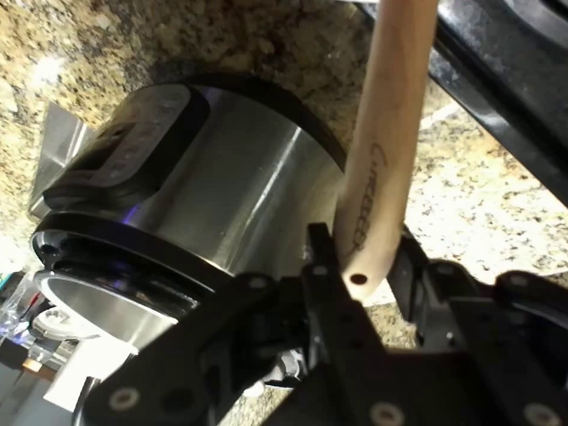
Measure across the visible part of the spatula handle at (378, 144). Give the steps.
True size ~ 2.1 cm
Edges: (353, 140), (415, 152)
Size in pixels = sqrt((415 - 353)**2 + (152 - 140)**2) = 63 px
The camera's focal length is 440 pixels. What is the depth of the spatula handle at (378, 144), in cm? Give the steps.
Depth = focal length * true size / size in pixels = 440 * 2.1 / 63 = 14.7 cm
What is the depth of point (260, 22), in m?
0.33
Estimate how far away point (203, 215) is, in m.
0.28
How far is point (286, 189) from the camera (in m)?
0.32
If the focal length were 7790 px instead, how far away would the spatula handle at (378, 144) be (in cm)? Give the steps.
Depth = focal length * true size / size in pixels = 7790 * 2.1 / 63 = 259.7 cm
